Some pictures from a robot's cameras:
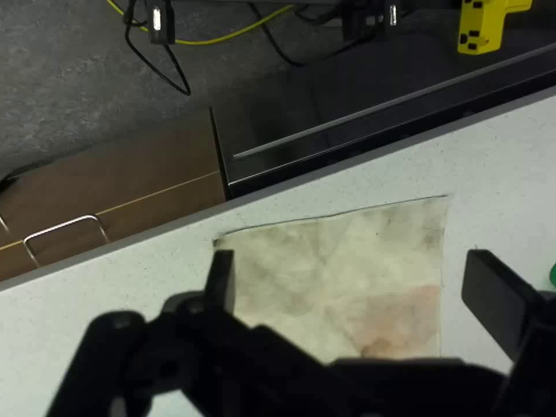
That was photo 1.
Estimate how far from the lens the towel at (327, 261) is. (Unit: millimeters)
531
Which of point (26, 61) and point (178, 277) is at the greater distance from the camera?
point (26, 61)
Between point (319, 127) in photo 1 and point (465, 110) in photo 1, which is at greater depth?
point (319, 127) in photo 1
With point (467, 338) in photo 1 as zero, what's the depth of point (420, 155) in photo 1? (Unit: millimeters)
-131
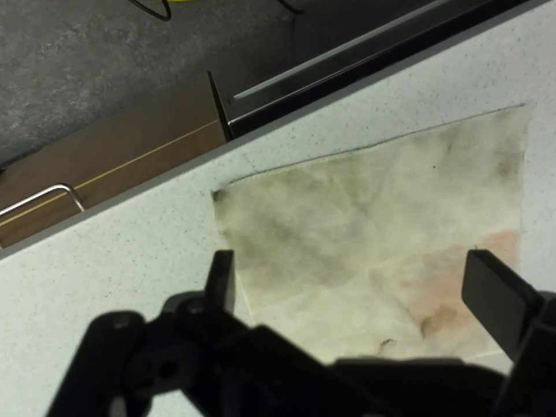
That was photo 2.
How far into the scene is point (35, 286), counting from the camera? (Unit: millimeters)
374
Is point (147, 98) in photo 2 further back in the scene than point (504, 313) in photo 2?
yep
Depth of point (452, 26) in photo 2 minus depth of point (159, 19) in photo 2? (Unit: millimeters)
-712
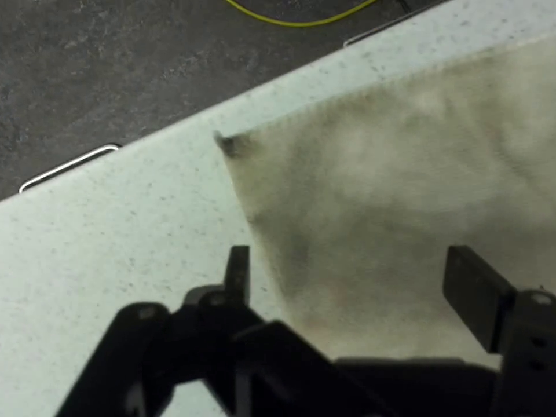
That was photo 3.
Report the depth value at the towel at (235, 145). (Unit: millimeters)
216
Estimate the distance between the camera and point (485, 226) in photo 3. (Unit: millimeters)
215
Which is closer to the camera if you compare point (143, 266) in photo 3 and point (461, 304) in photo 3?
point (461, 304) in photo 3
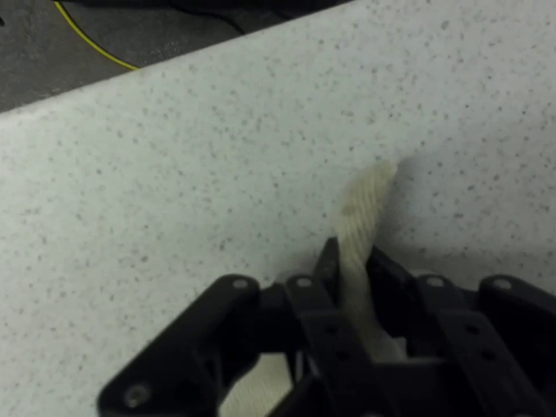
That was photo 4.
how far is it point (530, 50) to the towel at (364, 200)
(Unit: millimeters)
82
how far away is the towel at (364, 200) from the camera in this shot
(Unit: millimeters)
161
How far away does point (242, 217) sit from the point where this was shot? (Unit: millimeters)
169
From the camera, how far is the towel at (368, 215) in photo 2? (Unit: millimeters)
401
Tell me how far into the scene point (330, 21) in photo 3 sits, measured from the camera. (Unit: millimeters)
1021
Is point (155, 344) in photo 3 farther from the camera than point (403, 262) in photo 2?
nope
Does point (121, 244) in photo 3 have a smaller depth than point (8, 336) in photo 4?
nope
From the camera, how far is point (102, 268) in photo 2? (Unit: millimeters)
378
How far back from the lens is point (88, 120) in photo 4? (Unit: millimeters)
159
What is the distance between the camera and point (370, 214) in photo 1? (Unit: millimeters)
514
